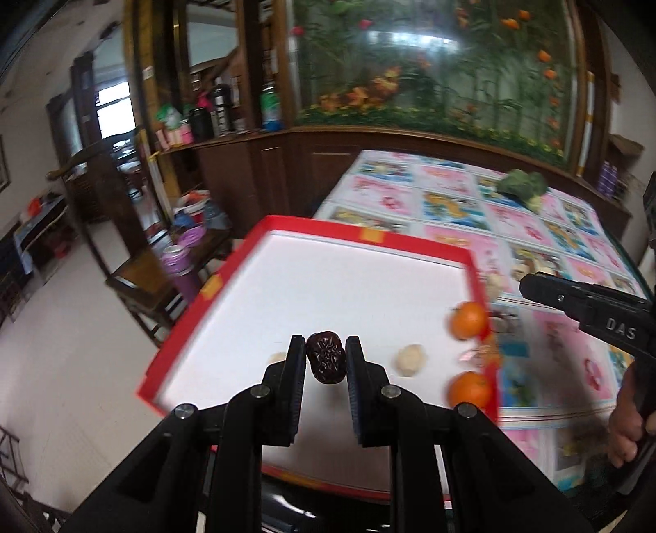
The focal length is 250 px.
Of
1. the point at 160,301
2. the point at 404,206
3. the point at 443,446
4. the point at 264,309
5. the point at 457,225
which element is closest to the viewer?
the point at 443,446

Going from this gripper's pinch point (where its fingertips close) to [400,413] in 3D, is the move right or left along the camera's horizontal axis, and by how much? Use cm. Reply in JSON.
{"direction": "right", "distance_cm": 2.2}

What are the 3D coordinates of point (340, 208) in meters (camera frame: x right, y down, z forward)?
(0.024, -0.108, 0.388)

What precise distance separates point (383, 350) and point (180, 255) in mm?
444

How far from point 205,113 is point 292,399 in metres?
1.734

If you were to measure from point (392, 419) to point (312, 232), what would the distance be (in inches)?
10.56

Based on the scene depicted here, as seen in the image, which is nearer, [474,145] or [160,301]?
[160,301]

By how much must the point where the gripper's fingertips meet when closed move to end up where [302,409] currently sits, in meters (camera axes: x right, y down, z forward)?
(-0.016, 0.060, 0.033)

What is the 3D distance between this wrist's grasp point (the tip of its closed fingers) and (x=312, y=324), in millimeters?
92

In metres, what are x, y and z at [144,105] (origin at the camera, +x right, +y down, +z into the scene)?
(-1.356, -1.287, 1.195)

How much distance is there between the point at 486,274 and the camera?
0.910 feet

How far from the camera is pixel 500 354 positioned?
0.630ft

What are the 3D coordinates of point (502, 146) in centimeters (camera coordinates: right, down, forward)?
(97.6, -72.2, 100.8)

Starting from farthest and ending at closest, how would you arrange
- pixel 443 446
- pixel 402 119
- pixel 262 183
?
pixel 262 183
pixel 402 119
pixel 443 446

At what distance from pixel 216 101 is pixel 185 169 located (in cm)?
62.2

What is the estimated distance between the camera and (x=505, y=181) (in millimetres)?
439

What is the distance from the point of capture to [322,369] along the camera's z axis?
0.109 meters

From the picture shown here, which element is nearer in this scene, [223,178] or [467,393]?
[467,393]

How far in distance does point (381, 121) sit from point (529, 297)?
135.5cm

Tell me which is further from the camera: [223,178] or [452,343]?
[223,178]

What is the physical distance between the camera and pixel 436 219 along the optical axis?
38.0cm

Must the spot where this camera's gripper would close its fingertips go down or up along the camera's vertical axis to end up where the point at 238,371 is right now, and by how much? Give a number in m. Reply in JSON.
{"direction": "down", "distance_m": 0.041}

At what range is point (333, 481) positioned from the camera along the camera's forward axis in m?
0.125

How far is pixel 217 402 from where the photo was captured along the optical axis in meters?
0.164

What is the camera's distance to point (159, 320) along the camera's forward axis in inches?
25.88

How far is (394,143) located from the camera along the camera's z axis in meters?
1.168

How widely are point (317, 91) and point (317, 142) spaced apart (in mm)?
327
